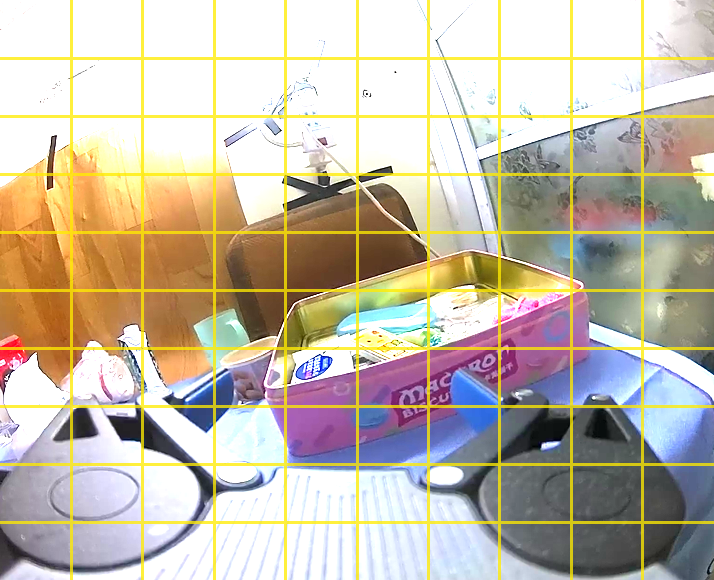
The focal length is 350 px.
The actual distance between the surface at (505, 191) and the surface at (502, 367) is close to 435 millimeters.
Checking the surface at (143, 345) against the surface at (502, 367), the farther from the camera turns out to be the surface at (143, 345).
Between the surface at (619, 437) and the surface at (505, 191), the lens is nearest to the surface at (619, 437).
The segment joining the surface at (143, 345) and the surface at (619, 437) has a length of 616 millimeters.
